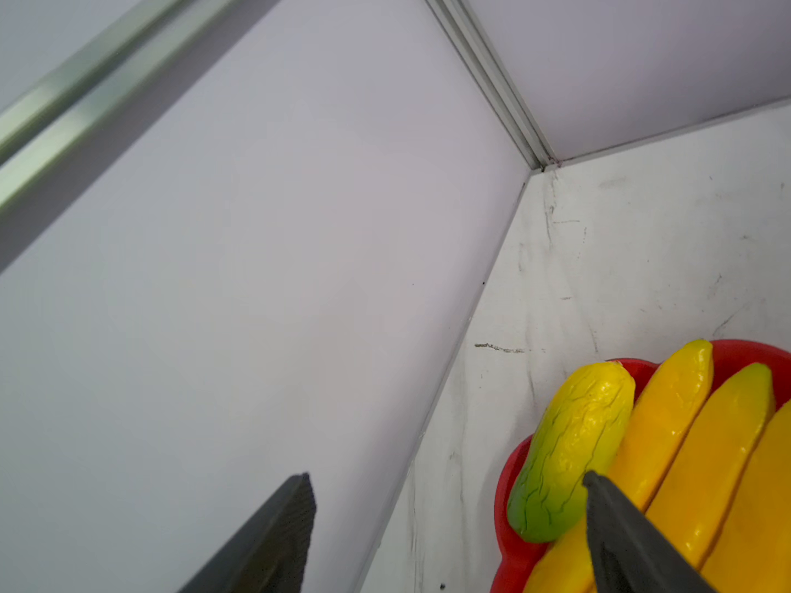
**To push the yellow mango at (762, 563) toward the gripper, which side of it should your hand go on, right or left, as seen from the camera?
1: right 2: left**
1

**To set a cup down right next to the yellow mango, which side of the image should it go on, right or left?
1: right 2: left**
1

